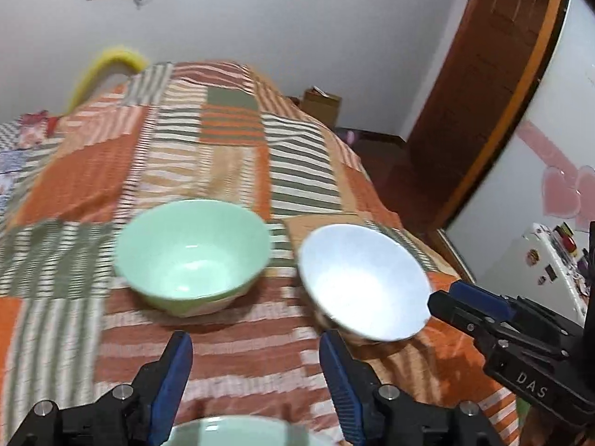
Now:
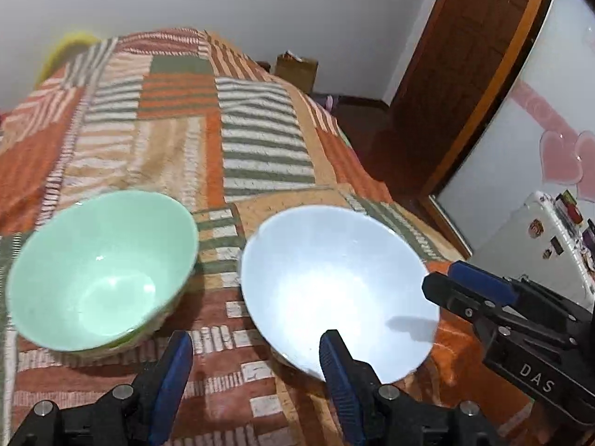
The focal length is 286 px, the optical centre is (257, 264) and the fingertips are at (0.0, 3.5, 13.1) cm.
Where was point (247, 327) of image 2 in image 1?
[298, 304]
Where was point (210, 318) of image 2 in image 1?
[271, 296]
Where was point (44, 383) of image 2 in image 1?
[132, 338]
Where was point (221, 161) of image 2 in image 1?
[269, 186]
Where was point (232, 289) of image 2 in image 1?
[286, 279]
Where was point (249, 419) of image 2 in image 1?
[299, 365]
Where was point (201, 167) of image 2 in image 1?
[254, 189]
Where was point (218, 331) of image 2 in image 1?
[277, 305]
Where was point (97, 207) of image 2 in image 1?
[183, 209]
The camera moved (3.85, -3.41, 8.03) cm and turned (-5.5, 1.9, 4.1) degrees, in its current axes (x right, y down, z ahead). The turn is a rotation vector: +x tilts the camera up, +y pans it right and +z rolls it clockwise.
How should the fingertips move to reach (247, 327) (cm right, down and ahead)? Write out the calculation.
Match in image 1: (298, 304)
Lens distortion: small
Corrected for the turn = (298, 304) rotated by (5.5, -1.9, -4.1) degrees = (290, 274)
Parallax in y = 274 - 327 = -53 px
Pixels from centre = 274 - 264 = 10 px
Depth = (focal length × move down - pixels from centre × move ahead) / parallax = (286 × (-3.41) - 10 × 8.03) / (-53) = (-975.26 - 80.3) / (-53) = -1055.56 / (-53) = 19.9 cm
Right of the camera = (x - centre x) × depth / focal length = (247 - 257) × 19.9 / 286 = -0.7 cm
Down from the camera = (y - centre y) × depth / focal length = (327 - 264) × 19.9 / 286 = 4.4 cm
From the fingertips = (right, down, depth) - fingertips = (-0.7, 4.4, 19.9) - (0.0, 3.5, 13.1) = (-0.7, 0.9, 6.8) cm
Between the fingers? no
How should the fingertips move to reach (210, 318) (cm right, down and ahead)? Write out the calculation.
Match in image 1: (271, 296)
Lens distortion: small
Corrected for the turn = (271, 296) rotated by (5.5, -1.9, -4.1) degrees = (263, 268)
Parallax in x = 263 - 210 = 53 px
Pixels from centre = 263 - 257 = 6 px
Depth = (focal length × move right - pixels from centre × move ahead) / parallax = (286 × 3.85 - 6 × 8.03) / 53 = (1101.1 - 48.18) / 53 = 1052.92 / 53 = 19.9 cm
Right of the camera ≈ -3.4 cm
Down from the camera ≈ 3.8 cm
From the fingertips = (right, down, depth) - fingertips = (-3.4, 3.8, 19.9) - (0.0, 3.5, 13.1) = (-3.4, 0.3, 6.8) cm
Between the fingers? no
